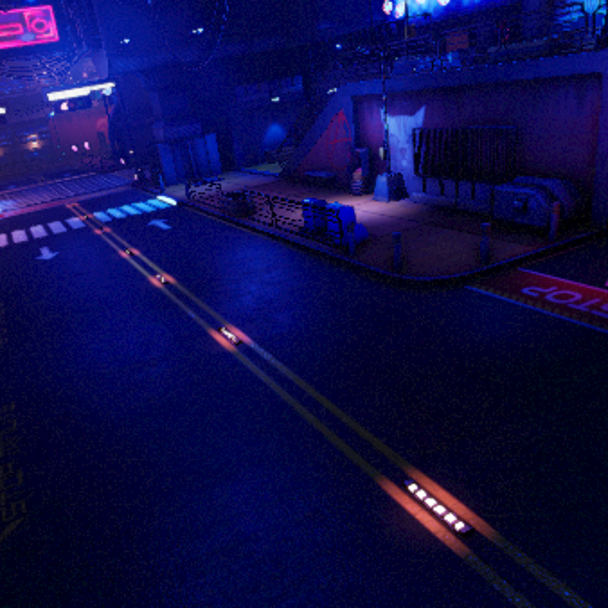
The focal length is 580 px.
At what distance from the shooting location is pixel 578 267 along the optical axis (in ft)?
51.1

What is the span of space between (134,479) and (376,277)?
385 inches

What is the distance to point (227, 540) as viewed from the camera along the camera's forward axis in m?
7.55

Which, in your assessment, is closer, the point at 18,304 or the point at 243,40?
the point at 18,304

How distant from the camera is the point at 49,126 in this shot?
7205 cm

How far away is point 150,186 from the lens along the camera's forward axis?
40.0 metres

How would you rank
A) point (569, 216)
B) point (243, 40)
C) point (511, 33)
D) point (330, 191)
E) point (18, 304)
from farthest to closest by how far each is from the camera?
1. point (243, 40)
2. point (511, 33)
3. point (330, 191)
4. point (18, 304)
5. point (569, 216)

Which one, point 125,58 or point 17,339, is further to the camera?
point 125,58

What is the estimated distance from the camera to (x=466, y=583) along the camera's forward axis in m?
6.59

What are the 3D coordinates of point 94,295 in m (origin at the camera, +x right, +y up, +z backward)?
(-7.05, 0.23, -18.64)

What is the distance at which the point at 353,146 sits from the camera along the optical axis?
27415mm

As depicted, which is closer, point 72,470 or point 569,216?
point 72,470

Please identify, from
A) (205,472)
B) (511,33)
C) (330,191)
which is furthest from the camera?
(511,33)

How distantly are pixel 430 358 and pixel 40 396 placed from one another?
845 cm

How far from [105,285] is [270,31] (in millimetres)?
27991

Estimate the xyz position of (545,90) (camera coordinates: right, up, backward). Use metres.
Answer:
(7.03, 6.22, -18.43)

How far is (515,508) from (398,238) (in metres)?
9.54

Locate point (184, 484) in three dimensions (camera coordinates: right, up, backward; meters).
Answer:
(-1.92, -2.88, -8.77)

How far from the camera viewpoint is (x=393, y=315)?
14.1 metres

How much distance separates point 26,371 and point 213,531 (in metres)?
8.25

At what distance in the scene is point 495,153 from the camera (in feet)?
67.9

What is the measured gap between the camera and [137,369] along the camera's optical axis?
12920 millimetres

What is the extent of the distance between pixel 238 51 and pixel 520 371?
35.8 metres
